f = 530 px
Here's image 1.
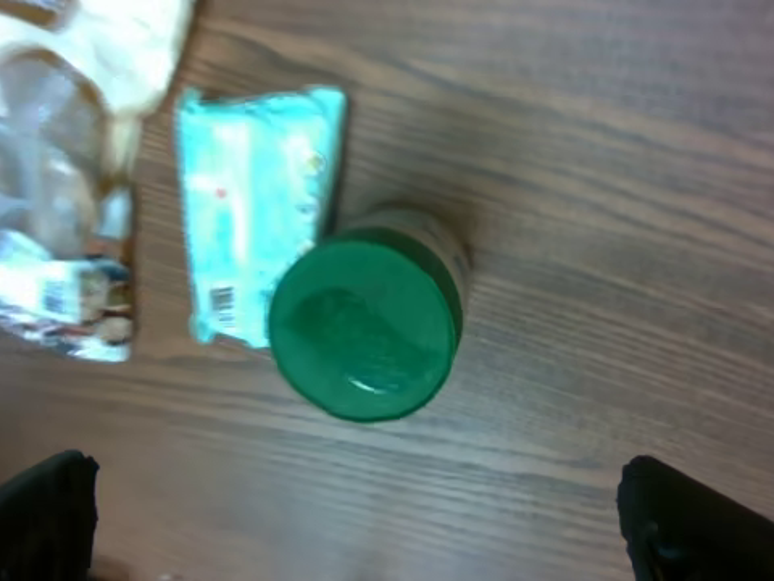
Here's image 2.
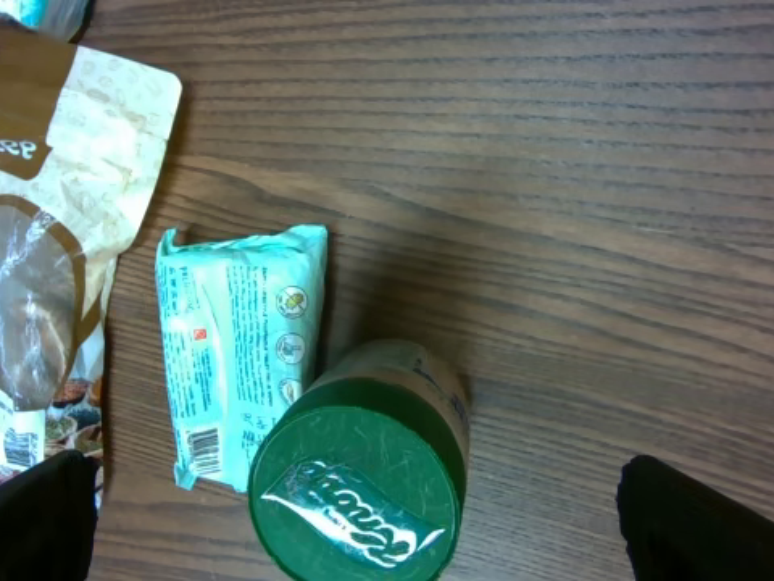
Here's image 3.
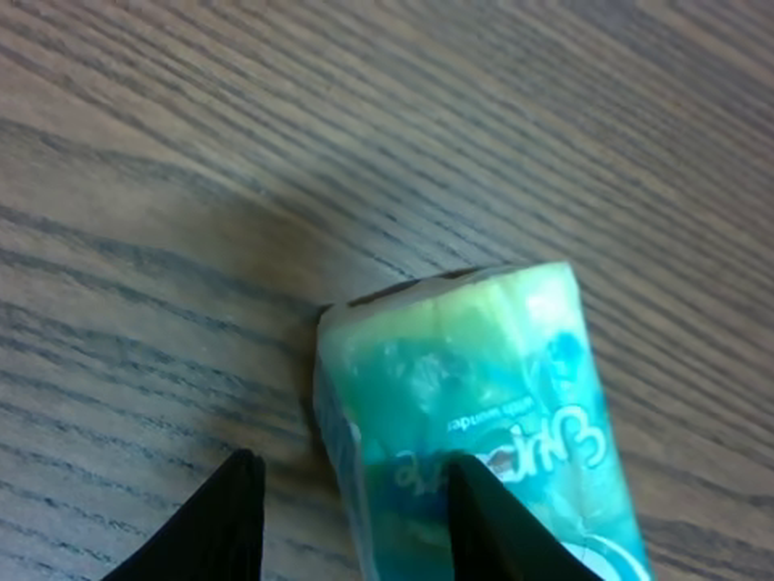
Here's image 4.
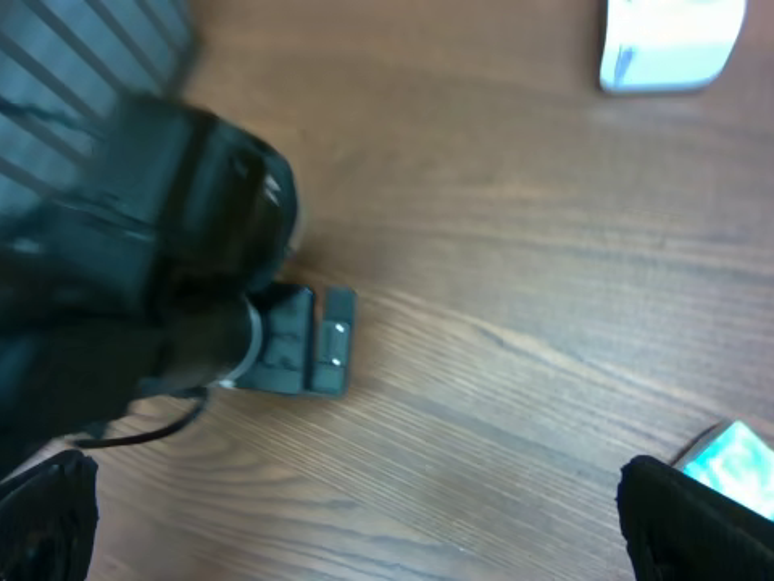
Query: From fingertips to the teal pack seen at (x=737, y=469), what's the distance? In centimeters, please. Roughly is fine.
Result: around 33 centimeters
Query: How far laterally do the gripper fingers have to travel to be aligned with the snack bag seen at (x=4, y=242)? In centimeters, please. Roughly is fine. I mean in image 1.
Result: left: 18 centimeters
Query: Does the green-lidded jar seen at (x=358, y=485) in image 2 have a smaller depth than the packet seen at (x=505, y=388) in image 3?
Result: no
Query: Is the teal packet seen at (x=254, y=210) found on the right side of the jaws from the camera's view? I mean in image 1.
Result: no
